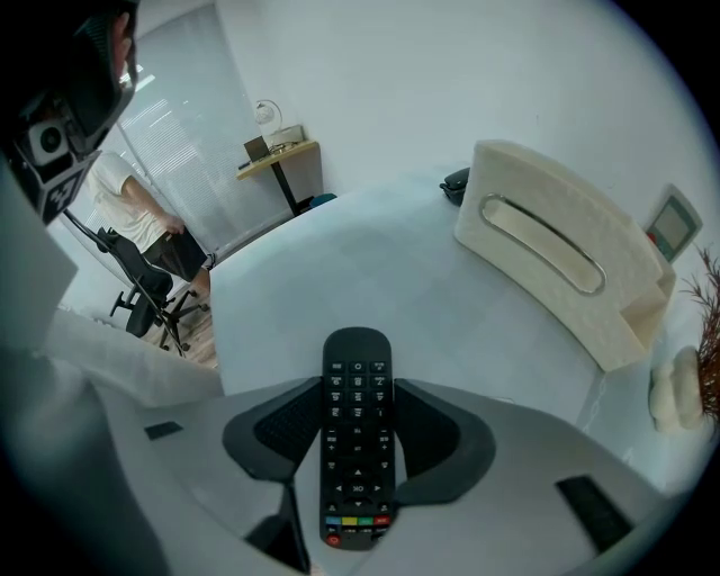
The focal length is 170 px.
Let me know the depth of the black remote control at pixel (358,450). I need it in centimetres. roughly 8.1 cm
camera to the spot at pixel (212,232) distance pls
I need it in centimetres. roughly 149.4 cm
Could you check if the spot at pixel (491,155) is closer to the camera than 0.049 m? no
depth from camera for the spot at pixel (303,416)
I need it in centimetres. roughly 7.5 cm
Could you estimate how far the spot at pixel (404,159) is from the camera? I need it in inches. roughly 21.0 in
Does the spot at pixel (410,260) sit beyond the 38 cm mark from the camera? no
